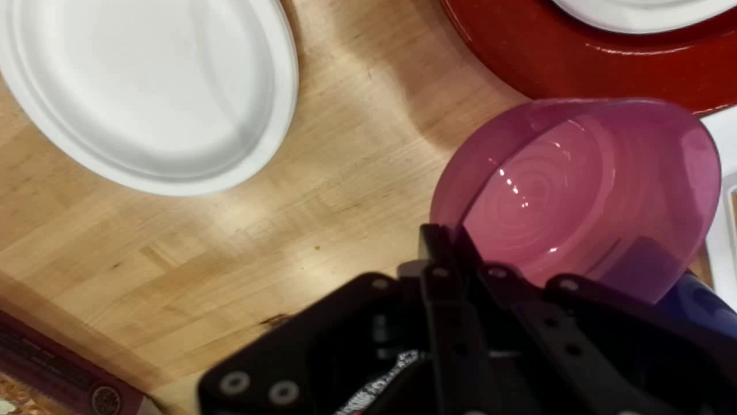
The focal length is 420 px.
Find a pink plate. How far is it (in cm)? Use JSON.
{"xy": [576, 190], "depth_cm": 20.1}
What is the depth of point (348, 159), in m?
0.265
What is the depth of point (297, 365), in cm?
8.8
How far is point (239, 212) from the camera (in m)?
0.288
